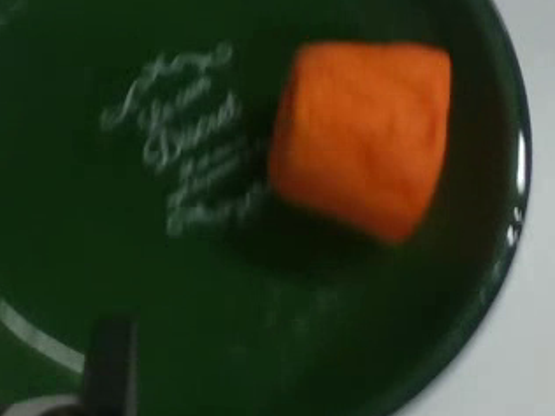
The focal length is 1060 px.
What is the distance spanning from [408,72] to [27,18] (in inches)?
5.34

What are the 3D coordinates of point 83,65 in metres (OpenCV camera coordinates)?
(-0.069, -0.050, 0.371)

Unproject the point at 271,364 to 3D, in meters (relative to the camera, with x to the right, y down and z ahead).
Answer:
(-0.002, 0.053, 0.361)

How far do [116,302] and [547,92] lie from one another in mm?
189

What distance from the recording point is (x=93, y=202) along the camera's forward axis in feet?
1.19

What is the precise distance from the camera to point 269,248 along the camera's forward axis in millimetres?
372

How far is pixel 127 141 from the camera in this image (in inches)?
14.53

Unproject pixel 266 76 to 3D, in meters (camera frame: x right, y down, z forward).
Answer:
(-0.004, -0.048, 0.384)

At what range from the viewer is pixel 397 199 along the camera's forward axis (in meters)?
0.34

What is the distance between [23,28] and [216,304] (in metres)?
0.12

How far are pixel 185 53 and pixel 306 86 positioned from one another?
0.195ft

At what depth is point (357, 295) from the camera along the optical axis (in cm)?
37.4

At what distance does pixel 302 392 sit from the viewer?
1.176ft

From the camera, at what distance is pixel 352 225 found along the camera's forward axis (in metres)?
0.37

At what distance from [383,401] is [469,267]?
0.06m

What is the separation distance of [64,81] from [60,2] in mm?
30

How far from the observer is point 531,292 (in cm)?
40.1

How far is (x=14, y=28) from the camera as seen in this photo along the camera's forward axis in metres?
0.37
